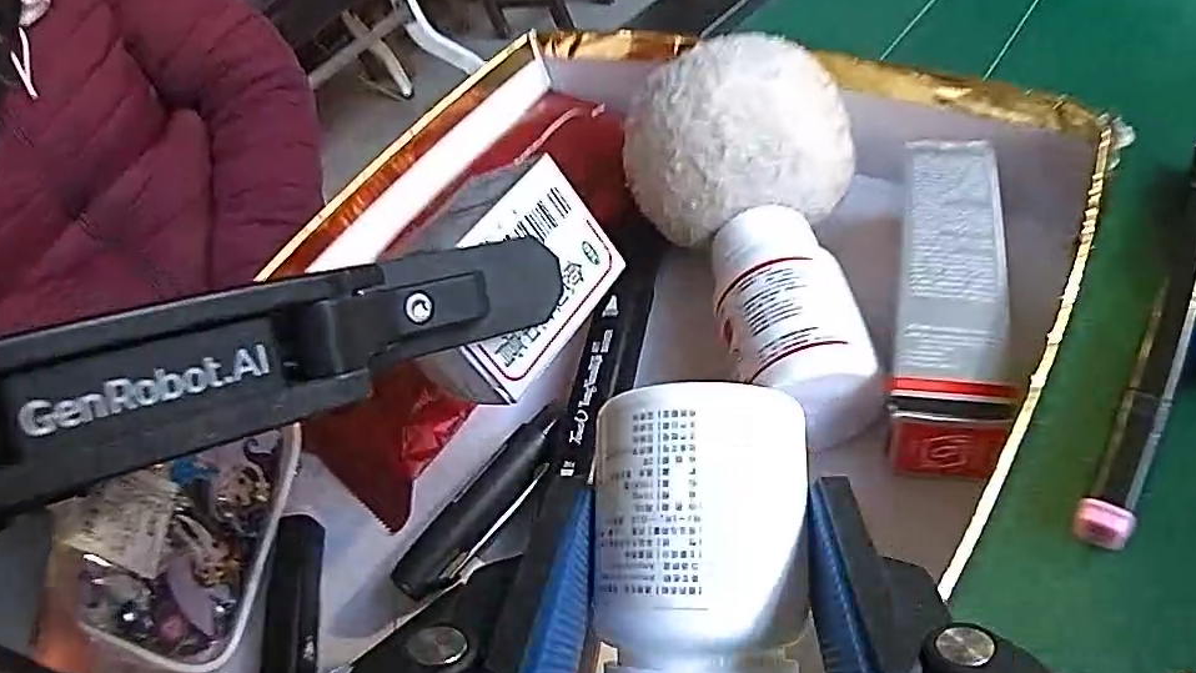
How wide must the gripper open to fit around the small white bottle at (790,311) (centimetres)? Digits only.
3.2

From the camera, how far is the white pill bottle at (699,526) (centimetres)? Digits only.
10.2

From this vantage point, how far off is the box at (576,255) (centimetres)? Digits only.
16.9

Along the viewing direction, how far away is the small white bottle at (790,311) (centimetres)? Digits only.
17.4

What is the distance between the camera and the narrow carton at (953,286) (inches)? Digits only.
6.9

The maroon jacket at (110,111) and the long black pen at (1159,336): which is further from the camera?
maroon jacket

